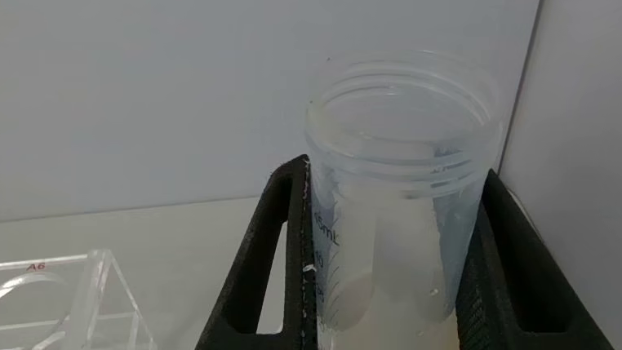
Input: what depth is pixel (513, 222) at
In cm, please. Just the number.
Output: 9.8
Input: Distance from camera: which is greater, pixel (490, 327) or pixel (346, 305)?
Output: pixel (346, 305)
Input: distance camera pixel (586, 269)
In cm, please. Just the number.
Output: 24.0
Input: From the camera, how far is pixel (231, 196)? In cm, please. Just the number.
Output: 31.8
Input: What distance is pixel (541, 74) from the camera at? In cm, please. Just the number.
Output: 26.3
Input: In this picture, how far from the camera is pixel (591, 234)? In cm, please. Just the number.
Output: 23.2
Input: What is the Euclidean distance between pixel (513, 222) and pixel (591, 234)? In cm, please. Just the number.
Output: 16.2
